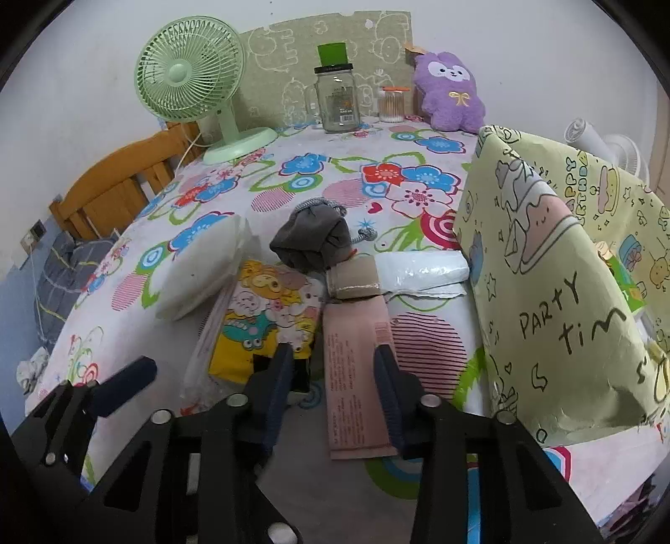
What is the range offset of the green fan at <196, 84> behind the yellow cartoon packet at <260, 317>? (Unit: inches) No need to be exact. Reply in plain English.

Subtracting the depth of the yellow cartoon packet at <260, 317> from that of the green fan at <196, 84> gives 6 inches.

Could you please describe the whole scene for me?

A table with a colourful floral cloth holds a light green fan, a glass jar with a dark lid, a purple plush toy and several small packets. A yellowish bag printed with cartoons stands on the right, and a wooden chair is on the left. Black gripper fingers reach in from the bottom of the view.

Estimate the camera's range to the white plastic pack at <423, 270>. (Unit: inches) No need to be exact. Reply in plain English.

The depth at the white plastic pack at <423, 270> is 6 inches.

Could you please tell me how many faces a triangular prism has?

A triangular prism has five faces.

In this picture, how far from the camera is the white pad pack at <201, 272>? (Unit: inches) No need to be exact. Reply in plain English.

Looking through the camera, the white pad pack at <201, 272> is about 6 inches away.

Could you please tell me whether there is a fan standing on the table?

Yes, a fan is standing near the back of the table.

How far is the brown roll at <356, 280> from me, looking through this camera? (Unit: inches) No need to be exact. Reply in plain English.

The brown roll at <356, 280> lies at roughly 6 inches from the camera.

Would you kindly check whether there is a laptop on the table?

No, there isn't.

